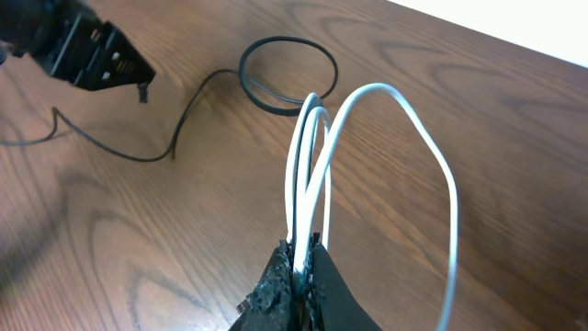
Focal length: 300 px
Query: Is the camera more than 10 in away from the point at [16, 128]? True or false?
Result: true
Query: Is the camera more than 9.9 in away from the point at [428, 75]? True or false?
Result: true
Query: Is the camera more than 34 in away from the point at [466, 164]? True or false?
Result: false
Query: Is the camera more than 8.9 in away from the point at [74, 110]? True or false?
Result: true
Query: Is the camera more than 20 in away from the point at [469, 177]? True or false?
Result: false
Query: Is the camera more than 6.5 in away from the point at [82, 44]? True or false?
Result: true
